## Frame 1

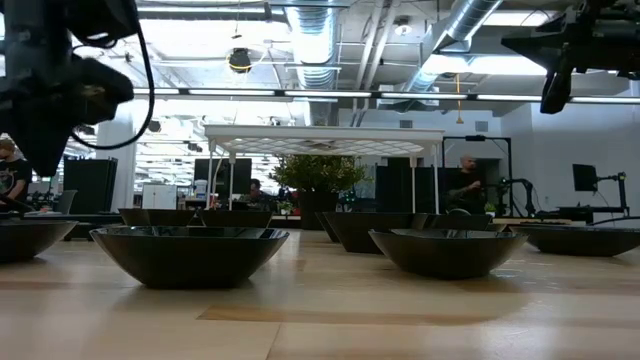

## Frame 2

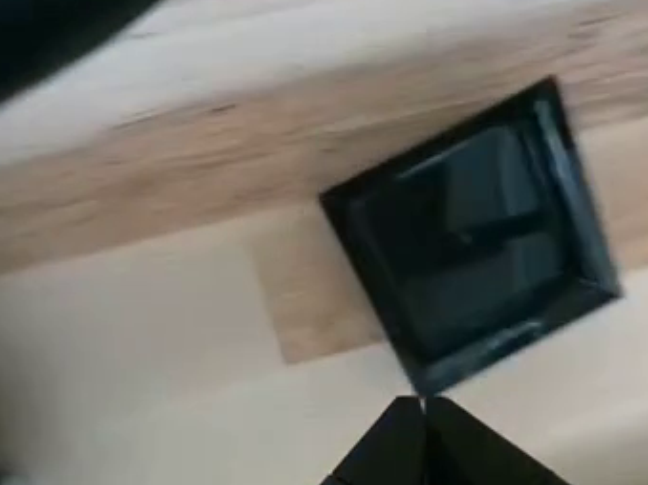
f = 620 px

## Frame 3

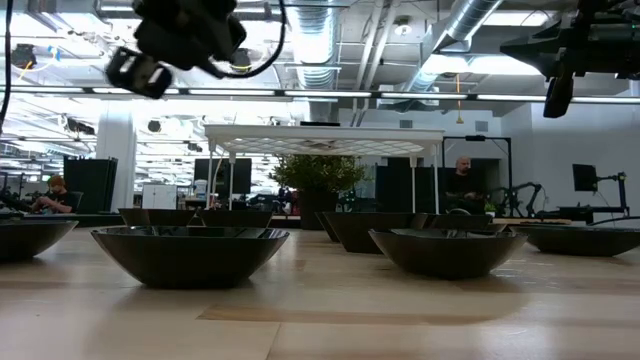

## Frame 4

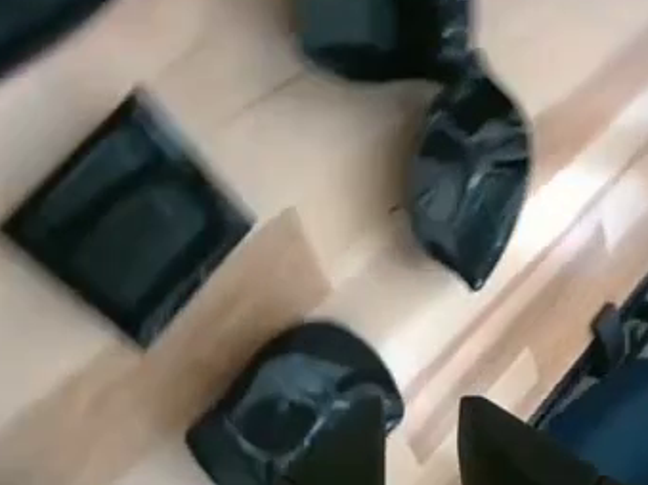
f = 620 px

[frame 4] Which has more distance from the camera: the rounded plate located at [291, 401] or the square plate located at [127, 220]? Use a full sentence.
As for the square plate located at [127, 220] and the rounded plate located at [291, 401], the farther away is the rounded plate.
